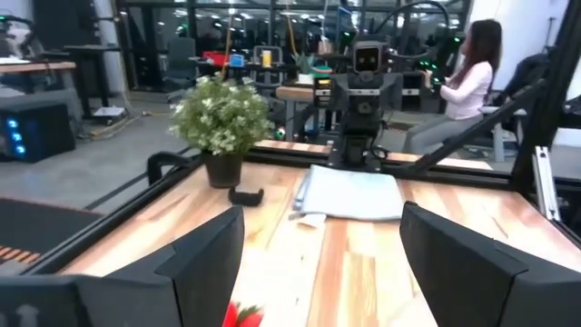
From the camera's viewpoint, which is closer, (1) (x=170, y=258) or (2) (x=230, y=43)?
(1) (x=170, y=258)

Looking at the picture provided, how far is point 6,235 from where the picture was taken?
1755 millimetres

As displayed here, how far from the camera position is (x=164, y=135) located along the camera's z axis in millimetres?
3703

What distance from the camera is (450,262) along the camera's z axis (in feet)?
0.249

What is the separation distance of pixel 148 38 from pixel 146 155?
2.813 m

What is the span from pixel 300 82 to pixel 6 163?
2869 mm

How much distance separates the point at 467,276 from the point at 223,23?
5.142m

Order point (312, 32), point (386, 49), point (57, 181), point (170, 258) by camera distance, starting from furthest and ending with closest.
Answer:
point (312, 32)
point (57, 181)
point (386, 49)
point (170, 258)

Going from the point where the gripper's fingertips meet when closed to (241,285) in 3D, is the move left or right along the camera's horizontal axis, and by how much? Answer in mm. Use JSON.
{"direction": "left", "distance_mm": 74}

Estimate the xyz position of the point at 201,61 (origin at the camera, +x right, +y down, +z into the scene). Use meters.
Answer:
(-1.443, -1.650, 4.607)

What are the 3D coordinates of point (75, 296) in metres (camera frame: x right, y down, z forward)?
(-0.027, 0.016, 0.036)

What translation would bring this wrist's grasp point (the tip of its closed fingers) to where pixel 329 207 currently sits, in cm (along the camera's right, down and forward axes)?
(5.6, 5.6, 42.3)

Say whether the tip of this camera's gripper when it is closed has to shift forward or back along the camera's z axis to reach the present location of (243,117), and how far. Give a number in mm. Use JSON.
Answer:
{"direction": "forward", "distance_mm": 409}

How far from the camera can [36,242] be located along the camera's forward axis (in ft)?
5.601

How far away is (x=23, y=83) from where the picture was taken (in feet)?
9.968

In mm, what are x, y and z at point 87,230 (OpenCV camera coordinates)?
(-302, 94, 426)

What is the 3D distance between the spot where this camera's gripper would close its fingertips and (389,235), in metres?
0.405

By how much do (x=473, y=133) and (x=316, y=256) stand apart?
44.8cm

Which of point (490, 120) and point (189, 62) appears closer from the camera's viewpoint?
point (490, 120)

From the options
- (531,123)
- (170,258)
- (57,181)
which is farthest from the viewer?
(57,181)

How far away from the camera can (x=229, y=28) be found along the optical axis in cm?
448.0

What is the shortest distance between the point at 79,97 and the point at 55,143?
0.941 metres

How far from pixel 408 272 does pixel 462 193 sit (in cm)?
32.8

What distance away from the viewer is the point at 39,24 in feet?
10.405

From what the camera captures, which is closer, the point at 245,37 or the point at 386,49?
the point at 386,49

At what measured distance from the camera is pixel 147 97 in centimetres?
518.2

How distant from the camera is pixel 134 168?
276.8cm
